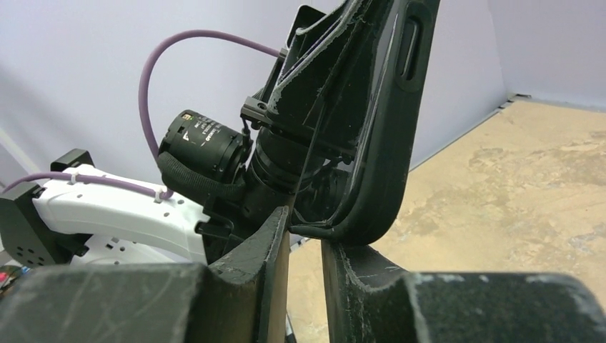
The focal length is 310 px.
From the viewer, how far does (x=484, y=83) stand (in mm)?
771

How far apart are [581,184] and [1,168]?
0.997 m

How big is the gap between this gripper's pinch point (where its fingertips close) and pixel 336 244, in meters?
0.054

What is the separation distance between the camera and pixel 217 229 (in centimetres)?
27.2

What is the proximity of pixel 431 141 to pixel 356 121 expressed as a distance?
2.295ft

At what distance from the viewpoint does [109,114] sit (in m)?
0.626

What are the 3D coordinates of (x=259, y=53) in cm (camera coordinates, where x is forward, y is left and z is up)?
(59.7, 9.6, 23.6)

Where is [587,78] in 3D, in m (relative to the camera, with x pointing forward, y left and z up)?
(0.603, -0.548, 0.191)

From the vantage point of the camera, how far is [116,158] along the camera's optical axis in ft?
2.164

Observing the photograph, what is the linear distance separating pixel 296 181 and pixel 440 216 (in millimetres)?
443

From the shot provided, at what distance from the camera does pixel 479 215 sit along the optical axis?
20.96 inches

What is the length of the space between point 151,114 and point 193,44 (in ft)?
0.530

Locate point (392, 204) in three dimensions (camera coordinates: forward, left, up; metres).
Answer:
(0.076, -0.021, -0.007)

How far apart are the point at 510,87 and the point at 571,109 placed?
17.7 cm

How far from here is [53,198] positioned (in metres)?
0.295

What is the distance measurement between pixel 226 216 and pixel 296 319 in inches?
14.34

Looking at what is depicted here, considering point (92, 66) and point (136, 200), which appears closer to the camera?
point (136, 200)

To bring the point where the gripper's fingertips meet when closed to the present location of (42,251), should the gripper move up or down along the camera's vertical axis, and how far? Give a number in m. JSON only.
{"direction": "down", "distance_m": 0.054}

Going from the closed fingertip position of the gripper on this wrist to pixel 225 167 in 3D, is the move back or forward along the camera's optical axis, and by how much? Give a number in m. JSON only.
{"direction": "forward", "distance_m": 0.087}

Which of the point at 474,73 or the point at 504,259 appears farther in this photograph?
the point at 474,73

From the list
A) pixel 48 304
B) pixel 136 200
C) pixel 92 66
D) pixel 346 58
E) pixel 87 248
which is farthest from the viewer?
pixel 92 66

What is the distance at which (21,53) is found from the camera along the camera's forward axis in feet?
1.884

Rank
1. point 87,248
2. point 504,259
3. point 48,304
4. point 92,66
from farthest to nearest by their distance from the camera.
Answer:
1. point 92,66
2. point 504,259
3. point 87,248
4. point 48,304

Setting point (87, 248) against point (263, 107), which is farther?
point (87, 248)

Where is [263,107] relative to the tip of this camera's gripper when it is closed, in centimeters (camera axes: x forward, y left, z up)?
(2.2, 2.3, 6.4)

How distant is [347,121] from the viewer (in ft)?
0.480

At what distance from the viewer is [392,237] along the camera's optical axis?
0.589 meters
